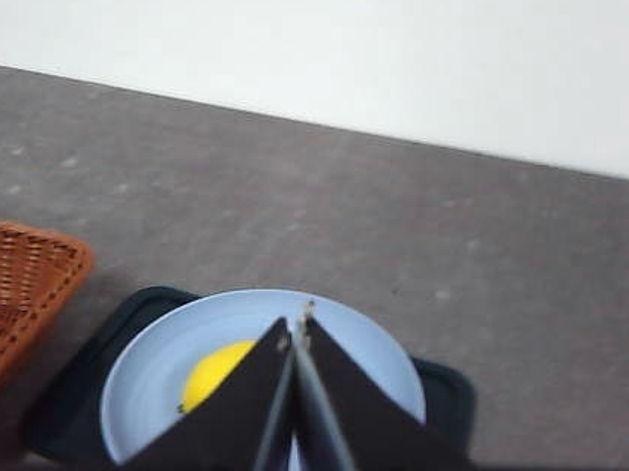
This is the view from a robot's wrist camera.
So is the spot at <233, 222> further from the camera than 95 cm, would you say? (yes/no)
no
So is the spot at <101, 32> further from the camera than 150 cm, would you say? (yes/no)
no
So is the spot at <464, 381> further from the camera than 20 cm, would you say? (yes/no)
yes
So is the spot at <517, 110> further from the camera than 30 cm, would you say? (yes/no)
yes
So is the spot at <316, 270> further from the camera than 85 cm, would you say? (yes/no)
no
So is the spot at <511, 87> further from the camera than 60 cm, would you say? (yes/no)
yes
